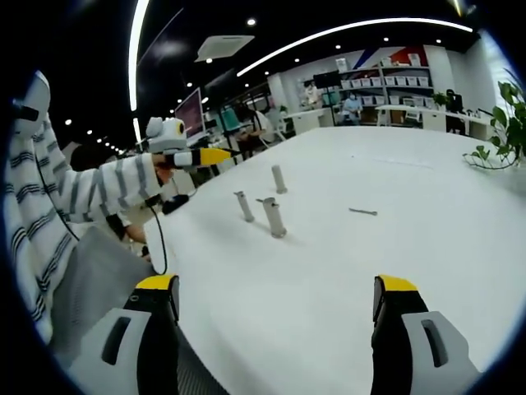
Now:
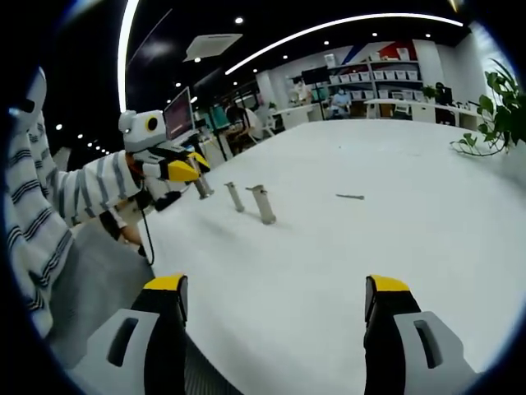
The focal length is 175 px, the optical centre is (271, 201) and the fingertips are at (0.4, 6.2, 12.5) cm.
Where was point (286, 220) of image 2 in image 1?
[296, 234]
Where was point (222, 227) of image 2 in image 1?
[230, 235]
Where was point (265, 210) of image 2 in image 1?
[276, 223]
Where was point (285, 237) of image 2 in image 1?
[295, 251]
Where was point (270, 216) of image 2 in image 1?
[281, 230]
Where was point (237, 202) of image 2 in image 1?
[247, 212]
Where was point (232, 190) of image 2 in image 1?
[241, 199]
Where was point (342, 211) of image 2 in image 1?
[353, 225]
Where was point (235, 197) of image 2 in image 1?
[244, 206]
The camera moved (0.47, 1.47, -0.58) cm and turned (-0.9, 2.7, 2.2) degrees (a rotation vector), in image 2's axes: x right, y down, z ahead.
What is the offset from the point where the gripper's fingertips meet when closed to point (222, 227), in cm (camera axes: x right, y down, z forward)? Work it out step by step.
Match in image 1: (230, 235)
Lens distortion: small
Without the rotation = (230, 235) rotated by (0.9, -2.7, -2.2) degrees = (223, 234)
Disparity in y = 234 - 227 = 7 px, too small to triangulate
Depth by eye ≈ 32.1 cm
Right of the camera ≈ -9.3 cm
Down from the camera ≈ 4.9 cm
From the fingertips = (right, down, depth) - fingertips = (-9.3, 4.9, 32.1) - (0.4, 6.2, 12.5) = (-9.7, -1.3, 19.6) cm
Between the fingers? no
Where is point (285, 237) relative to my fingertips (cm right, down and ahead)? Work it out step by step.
Match in image 1: (295, 251)
Lens distortion: too large to triangulate
Depth by eye ≈ 25.4 cm
Right of the camera = (x - centre x) × depth / focal length = (285 - 271) × 25.4 / 175 = 2.0 cm
Down from the camera = (y - centre y) × depth / focal length = (237 - 201) × 25.4 / 175 = 5.2 cm
From the fingertips = (right, down, depth) - fingertips = (2.0, 5.2, 25.4) - (0.4, 6.2, 12.5) = (1.6, -1.0, 12.9) cm
Between the fingers? no
